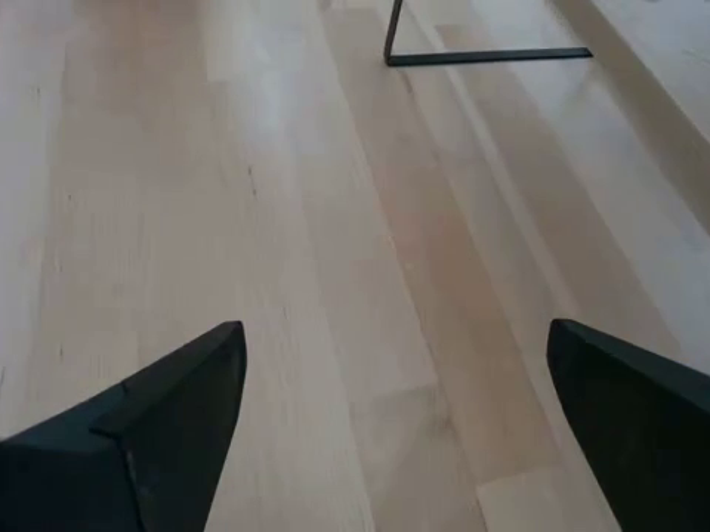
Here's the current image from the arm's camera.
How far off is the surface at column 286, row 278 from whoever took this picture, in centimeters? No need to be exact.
26 centimeters.
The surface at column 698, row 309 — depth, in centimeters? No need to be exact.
28 centimeters.
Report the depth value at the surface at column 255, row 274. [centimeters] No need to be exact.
26 centimeters.
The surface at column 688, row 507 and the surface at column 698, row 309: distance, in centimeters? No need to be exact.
26 centimeters.
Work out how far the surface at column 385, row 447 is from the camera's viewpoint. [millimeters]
217 millimeters.
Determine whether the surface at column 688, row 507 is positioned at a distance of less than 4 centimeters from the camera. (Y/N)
N.
